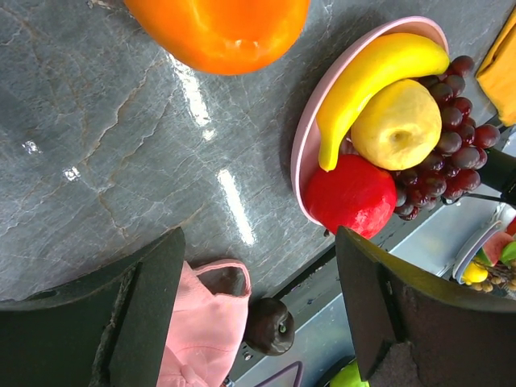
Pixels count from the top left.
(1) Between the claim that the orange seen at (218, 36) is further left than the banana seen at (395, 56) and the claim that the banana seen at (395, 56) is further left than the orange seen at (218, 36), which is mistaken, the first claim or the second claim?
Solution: the second claim
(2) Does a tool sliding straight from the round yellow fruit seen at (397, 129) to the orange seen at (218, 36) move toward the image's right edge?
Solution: no
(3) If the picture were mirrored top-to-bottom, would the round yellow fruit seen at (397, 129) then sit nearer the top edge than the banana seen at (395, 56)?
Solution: yes
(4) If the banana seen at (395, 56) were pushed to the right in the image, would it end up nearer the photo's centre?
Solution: no
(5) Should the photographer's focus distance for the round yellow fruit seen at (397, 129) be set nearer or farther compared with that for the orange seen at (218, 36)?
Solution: farther
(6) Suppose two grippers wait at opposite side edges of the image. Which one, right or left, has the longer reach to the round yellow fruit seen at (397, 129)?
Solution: left
